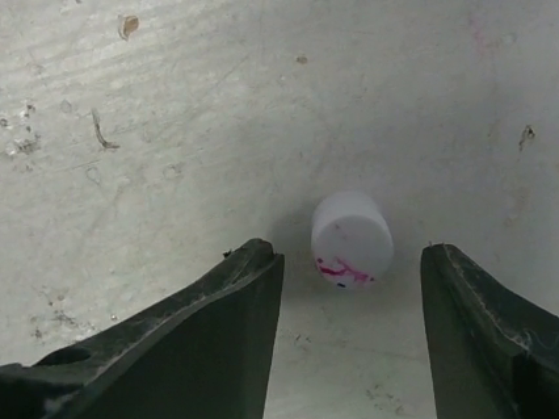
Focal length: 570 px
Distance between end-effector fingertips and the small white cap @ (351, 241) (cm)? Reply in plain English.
My estimate: 1.5 centimetres.
